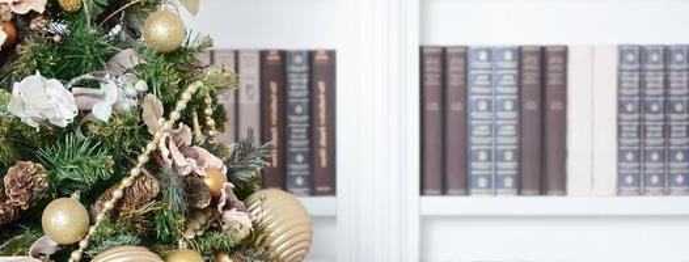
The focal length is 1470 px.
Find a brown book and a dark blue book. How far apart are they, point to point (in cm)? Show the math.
Brown book: pixel (556, 119), depth ~ 242.1 cm
Dark blue book: pixel (629, 121), depth ~ 242.1 cm
Difference across the image ~ 12.1 cm
Depth difference = 242.1 - 242.1 = 0.0 cm
Straight-line distance = sqrt(difference across the image**2 + depth difference**2) = sqrt(12.1**2 + 0.0**2) = 12.1 cm
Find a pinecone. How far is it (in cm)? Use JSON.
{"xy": [130, 195], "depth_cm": 180.7}
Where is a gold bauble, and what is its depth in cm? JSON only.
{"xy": [66, 220], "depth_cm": 176.0}
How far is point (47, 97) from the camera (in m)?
1.764
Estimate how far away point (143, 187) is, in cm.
180.6
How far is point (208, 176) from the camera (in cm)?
184.8
